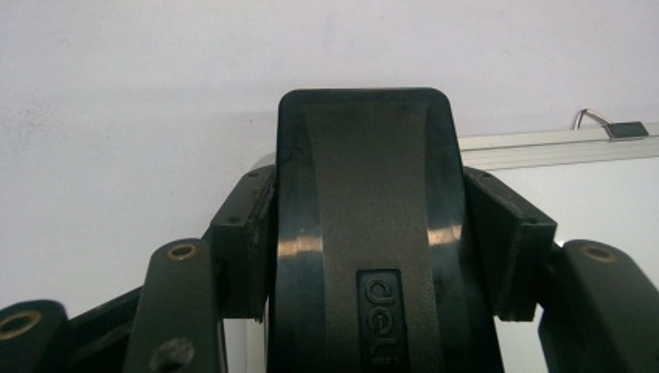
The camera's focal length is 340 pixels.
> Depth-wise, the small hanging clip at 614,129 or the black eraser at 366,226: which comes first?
The black eraser is closest.
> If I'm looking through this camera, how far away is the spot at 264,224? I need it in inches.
2.8 inches from the camera.
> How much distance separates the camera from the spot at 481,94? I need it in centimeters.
Depth: 18.4 centimeters.
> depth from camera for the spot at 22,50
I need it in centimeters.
Roughly 18.7 centimeters from the viewpoint.
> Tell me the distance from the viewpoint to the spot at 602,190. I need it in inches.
Close to 5.9 inches.
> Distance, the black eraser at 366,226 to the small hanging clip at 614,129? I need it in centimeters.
Just about 15.5 centimeters.
